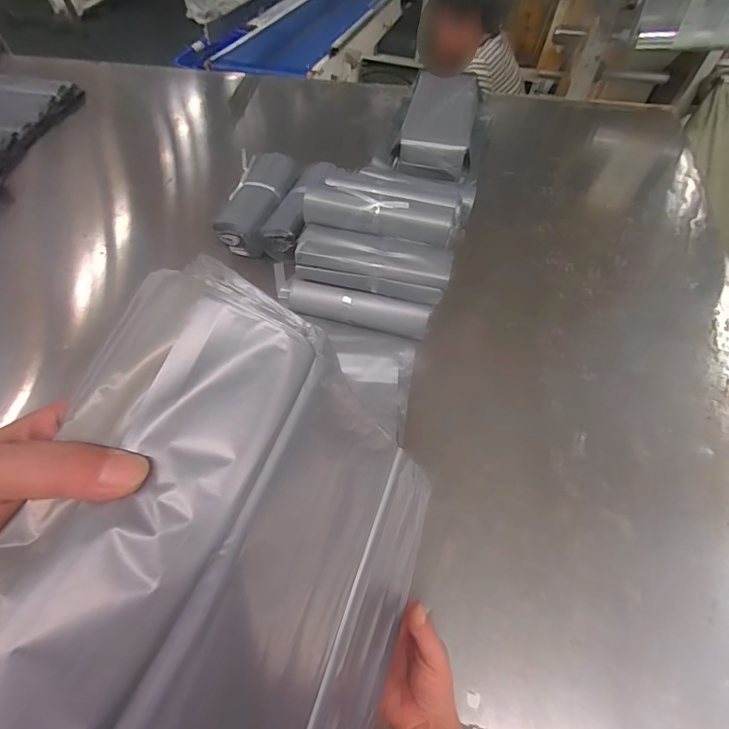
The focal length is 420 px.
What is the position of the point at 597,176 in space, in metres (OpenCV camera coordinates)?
(0.673, -0.542, 1.202)

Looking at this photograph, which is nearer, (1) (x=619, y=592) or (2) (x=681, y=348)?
(1) (x=619, y=592)

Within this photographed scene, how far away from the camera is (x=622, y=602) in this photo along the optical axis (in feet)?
1.63

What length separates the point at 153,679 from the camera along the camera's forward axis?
165 millimetres

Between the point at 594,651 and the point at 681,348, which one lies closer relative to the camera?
the point at 594,651

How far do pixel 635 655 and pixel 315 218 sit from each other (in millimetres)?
705

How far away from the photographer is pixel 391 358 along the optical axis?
2.151 ft

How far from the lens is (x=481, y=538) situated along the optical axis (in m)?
0.52

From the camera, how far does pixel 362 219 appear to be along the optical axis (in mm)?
639

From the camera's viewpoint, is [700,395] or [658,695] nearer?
[658,695]

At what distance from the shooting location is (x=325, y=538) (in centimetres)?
25.8

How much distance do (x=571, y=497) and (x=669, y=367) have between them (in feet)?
0.87

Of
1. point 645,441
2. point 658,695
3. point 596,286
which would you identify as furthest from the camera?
point 596,286

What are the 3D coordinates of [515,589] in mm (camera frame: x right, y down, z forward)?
(177, 264, 490)

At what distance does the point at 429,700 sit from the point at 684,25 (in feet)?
4.52

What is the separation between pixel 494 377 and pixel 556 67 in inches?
93.92

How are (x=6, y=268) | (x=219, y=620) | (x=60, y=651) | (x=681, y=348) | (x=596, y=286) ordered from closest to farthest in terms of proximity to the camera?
(x=60, y=651), (x=219, y=620), (x=681, y=348), (x=596, y=286), (x=6, y=268)

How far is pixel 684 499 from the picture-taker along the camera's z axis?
21.32 inches

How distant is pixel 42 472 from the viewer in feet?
0.54

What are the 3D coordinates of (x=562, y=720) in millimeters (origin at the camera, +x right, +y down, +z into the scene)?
(206, 370, 434)

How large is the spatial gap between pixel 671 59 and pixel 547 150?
393 millimetres

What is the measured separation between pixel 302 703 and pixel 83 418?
0.711 feet

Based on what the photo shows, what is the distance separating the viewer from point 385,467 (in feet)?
1.02
